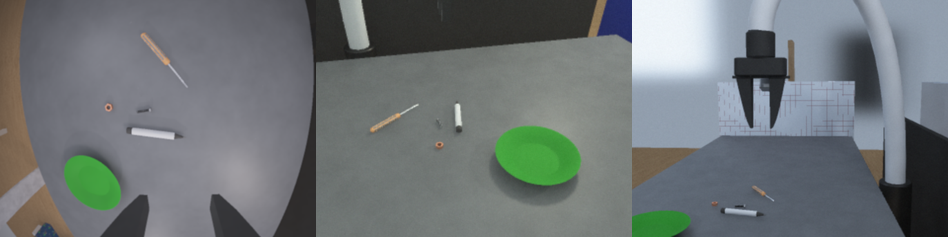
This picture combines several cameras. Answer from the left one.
In this picture, how far from the camera is the spot at pixel (76, 93) in cm? Digits only. 30.1
If I'm looking through this camera, how far away is the screwdriver at (159, 53) in cm? Digits only. 25.5
What's the range from the camera to the bolt at (145, 110) in cm? Digits only. 28.4
Report the depth value at the plate at (91, 183). Report lengths in cm. Digits only. 34.0
What distance is the marker at (153, 133) from the camera at in cm? Digits only. 28.5
From this vantage point, how far off is the nut at (111, 107) in cm? Digits only. 29.0
Which object has the greater depth, the spot at pixel (158, 123) or the spot at pixel (295, 216)? spot at pixel (295, 216)
